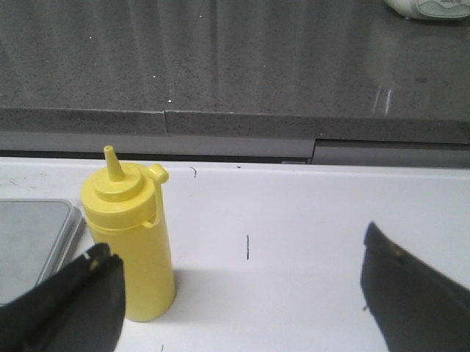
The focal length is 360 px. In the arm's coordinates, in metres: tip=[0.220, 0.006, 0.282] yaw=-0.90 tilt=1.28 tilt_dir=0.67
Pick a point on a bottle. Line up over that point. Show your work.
Bottle: at (121, 194)
Where the gripper would land: below the image
Offset right in the image ≈ -0.089 m
Offset up in the image ≈ 0.132 m
Image right, in the arm's axes = (cos(yaw), sin(yaw)) = (cos(-0.90), sin(-0.90)) = (0.622, -0.783)
Image up, in the arm's axes = (-sin(yaw), cos(yaw)) = (0.783, 0.622)
Move = offset right × image right + offset up × image up = -0.089 × (0.622, -0.783) + 0.132 × (0.783, 0.622) = (0.048, 0.152) m
Target = tip + move = (0.220, 0.006) + (0.048, 0.152) = (0.268, 0.158) m
Length of the move = √(0.048² + 0.152²) = 0.159 m
Already lined up (within 0.02 m)? 0.159 ≥ 0.02, so no
